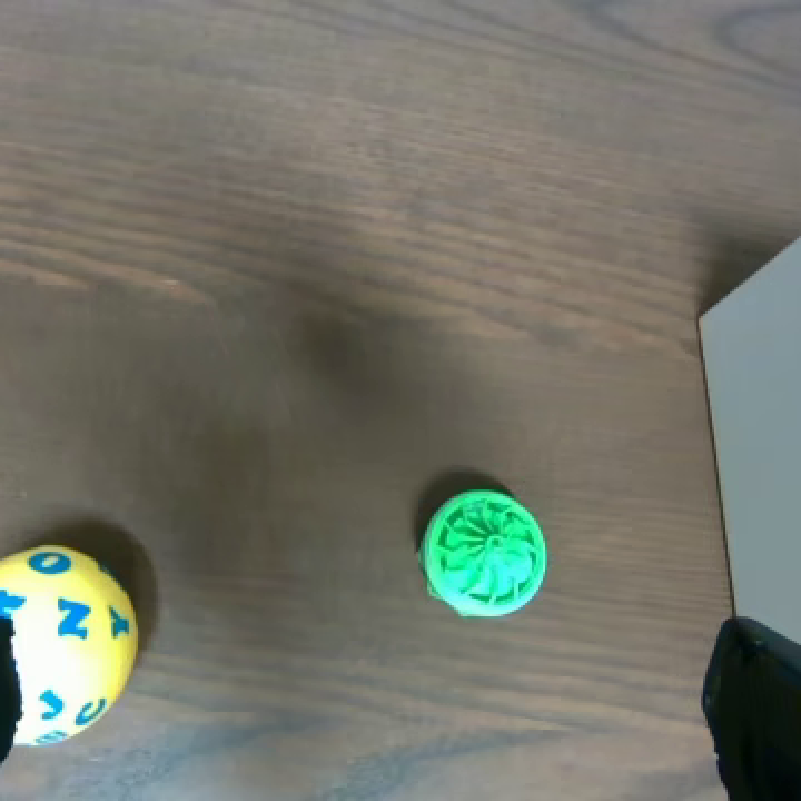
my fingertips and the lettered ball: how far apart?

It's 0.180 m.

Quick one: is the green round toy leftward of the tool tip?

No

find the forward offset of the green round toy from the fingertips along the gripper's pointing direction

Still 0.171 m.

